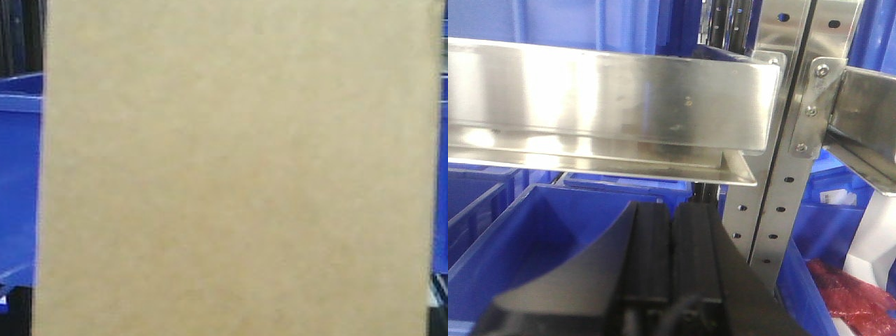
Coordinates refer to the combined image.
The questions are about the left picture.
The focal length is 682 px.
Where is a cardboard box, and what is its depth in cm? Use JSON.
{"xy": [244, 164], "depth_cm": 7.8}
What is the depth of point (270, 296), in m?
0.080
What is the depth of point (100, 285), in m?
0.081
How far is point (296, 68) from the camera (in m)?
0.077
